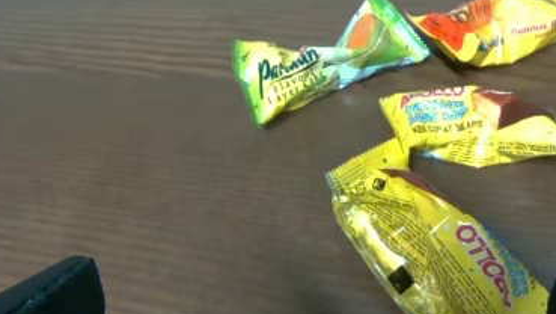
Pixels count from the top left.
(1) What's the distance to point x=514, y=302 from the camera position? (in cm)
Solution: 19.8
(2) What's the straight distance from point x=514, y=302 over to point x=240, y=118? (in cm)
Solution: 18.6
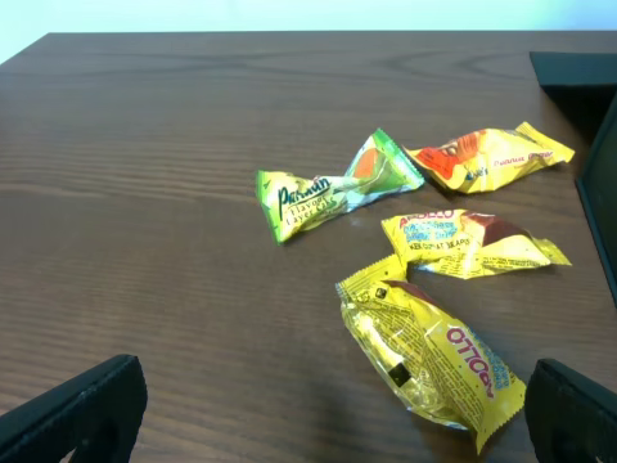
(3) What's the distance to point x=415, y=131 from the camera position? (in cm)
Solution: 38.6
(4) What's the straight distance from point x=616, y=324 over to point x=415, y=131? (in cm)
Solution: 22.7
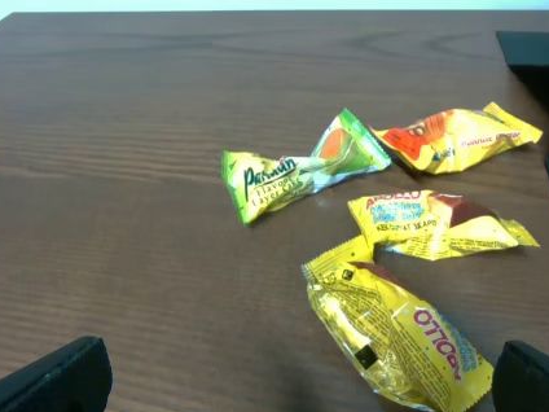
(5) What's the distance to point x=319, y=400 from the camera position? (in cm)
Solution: 21.3
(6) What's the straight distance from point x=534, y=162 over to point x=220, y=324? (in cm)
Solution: 26.7
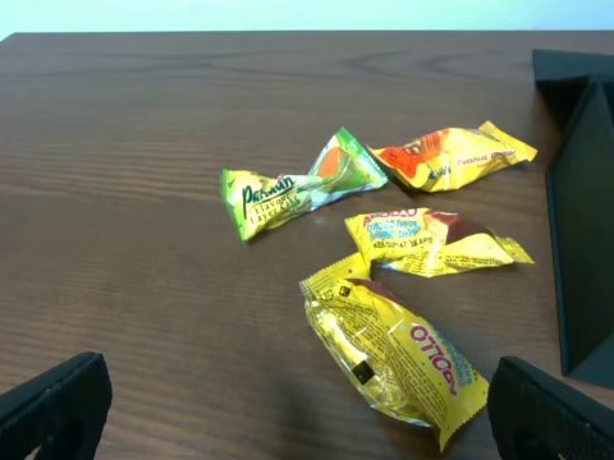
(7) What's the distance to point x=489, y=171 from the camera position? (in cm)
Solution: 33.1
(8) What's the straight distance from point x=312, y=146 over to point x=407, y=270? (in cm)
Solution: 15.9
